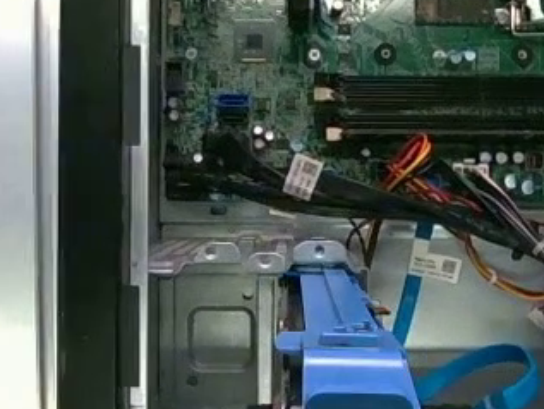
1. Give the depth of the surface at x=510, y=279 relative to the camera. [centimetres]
38.1 cm
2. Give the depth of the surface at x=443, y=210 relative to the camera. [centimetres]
30.6 cm
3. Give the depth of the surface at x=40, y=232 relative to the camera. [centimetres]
39.3 cm
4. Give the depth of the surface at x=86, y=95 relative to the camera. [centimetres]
21.2 cm
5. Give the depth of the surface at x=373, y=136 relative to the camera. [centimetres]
35.5 cm
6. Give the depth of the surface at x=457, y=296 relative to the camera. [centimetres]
38.7 cm
